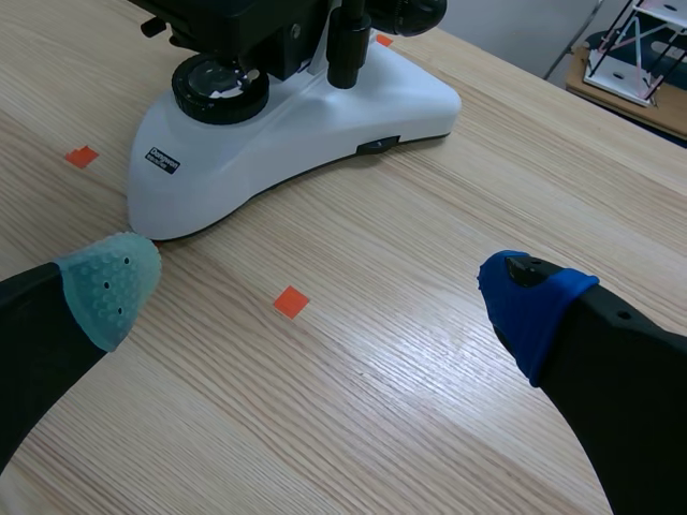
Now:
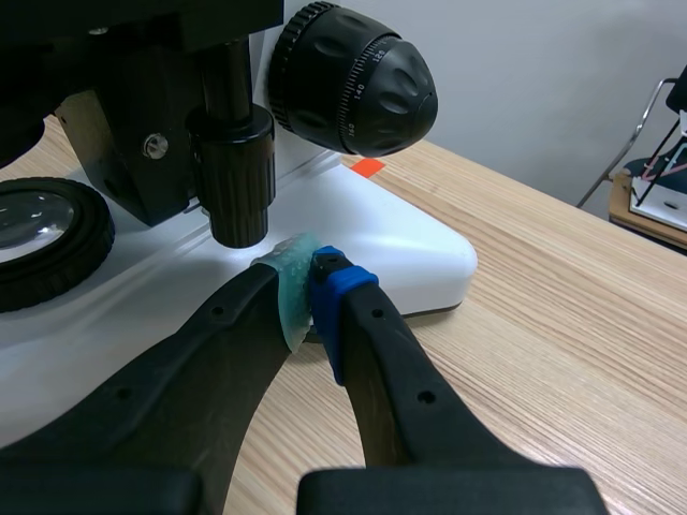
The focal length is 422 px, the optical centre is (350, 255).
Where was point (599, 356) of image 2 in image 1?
[529, 164]
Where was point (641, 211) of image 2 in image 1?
[592, 82]
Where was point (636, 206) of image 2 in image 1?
[588, 77]
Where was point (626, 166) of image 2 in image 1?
[586, 40]
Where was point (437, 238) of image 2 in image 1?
[437, 90]
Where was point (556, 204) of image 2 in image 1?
[515, 70]
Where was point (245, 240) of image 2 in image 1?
[348, 84]
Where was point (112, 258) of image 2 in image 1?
[270, 97]
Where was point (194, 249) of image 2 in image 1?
[308, 93]
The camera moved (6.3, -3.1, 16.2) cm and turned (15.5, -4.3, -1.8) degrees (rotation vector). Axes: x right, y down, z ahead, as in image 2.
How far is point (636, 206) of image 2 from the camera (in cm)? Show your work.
In image 1: (588, 77)
Lens distortion: small
With the camera's turn undone = (588, 77) rotated by (-15.5, 4.3, 1.8) degrees = (616, 203)
Shift in x = 616 - 636 = -20 px
Pixels from centre = 616 - 350 = 266 px
Depth = (focal length * move right - pixels from centre * move ahead) / shift = (422 * 6.3 - 266 * 16.2) / (-20) = (2658.6 - 4309.2) / (-20) = -1650.6 / (-20) = 82.5 cm
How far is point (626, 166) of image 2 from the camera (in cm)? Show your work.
In image 1: (586, 40)
Lens distortion: small
With the camera's turn undone = (586, 40) rotated by (-15.5, 4.3, 1.8) degrees = (610, 170)
Shift in x = 610 - 626 = -16 px
Pixels from centre = 610 - 350 = 260 px
Depth = (focal length * move right - pixels from centre * move ahead) / shift = (422 * 6.3 - 260 * 16.2) / (-16) = (2658.6 - 4212) / (-16) = -1553.4 / (-16) = 97.1 cm
